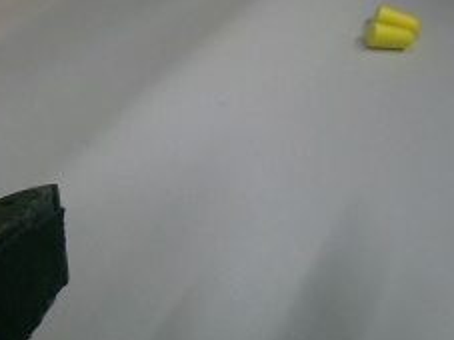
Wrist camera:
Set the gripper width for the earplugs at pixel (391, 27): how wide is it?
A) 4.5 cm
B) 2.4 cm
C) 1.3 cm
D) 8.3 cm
B)
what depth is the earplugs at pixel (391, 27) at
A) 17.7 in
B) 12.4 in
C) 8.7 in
C)
